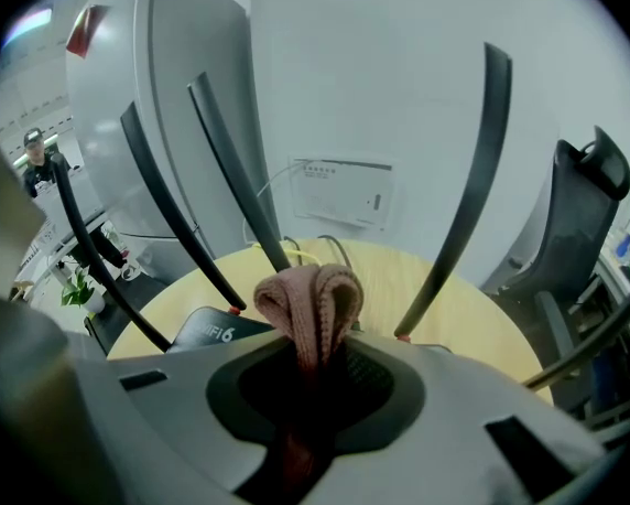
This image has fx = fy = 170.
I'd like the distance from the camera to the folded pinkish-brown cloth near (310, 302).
7.8 centimetres
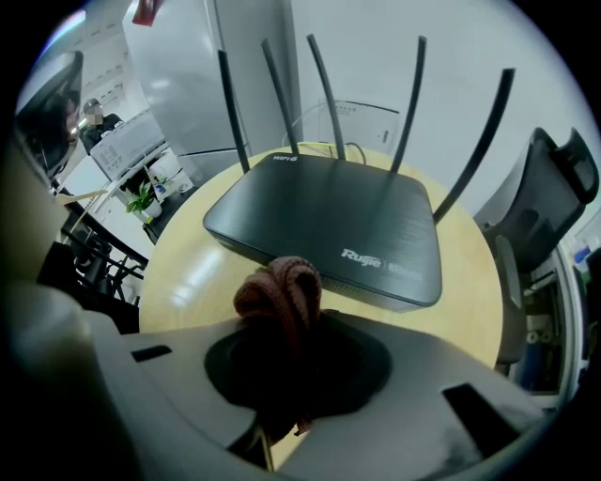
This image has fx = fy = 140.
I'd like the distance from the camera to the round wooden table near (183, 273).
14.5 centimetres
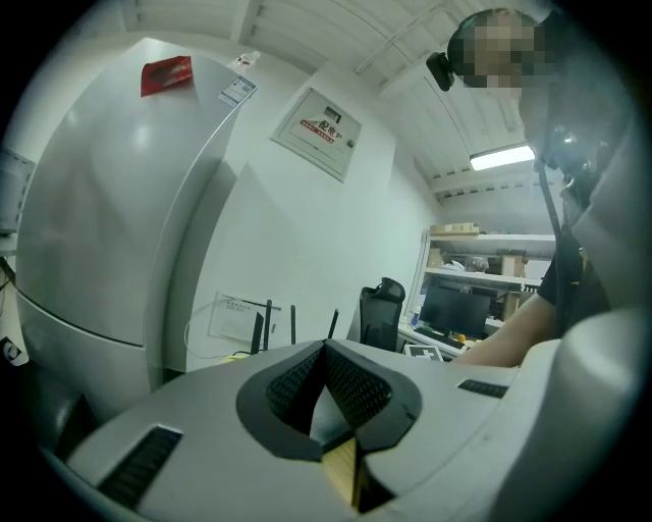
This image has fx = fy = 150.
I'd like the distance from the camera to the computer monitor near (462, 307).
106.5 centimetres
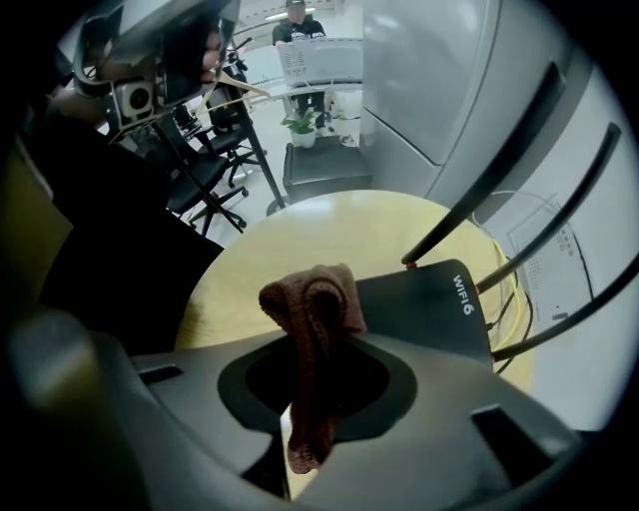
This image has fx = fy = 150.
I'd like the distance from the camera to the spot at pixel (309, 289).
8.8 centimetres
